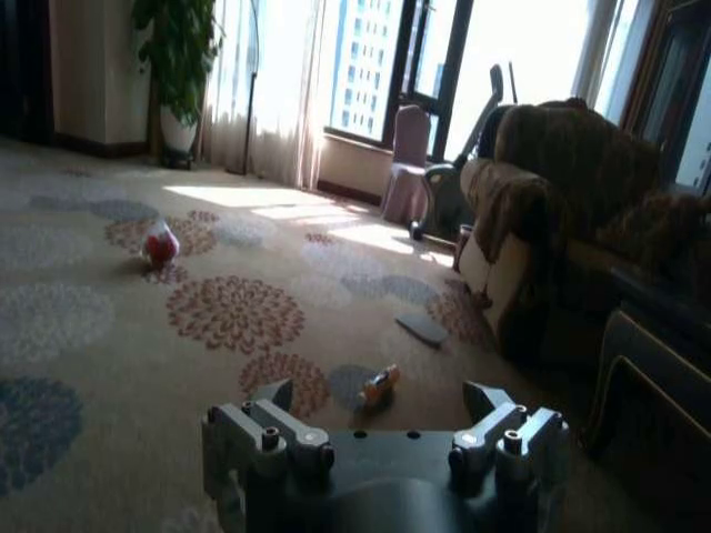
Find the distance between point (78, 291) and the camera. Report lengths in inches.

From the viewpoint of this photo, point (78, 291) is 55.4 in away.

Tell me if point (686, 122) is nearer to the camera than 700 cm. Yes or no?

Yes

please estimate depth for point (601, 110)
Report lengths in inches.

In camera coordinates, point (601, 110) has a depth of 153.5 in.

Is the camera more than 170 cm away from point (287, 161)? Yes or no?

Yes

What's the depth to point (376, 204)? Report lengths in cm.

In this image, the depth of point (376, 204) is roughly 414.8 cm.

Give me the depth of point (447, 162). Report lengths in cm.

Point (447, 162) is at a depth of 416.5 cm.

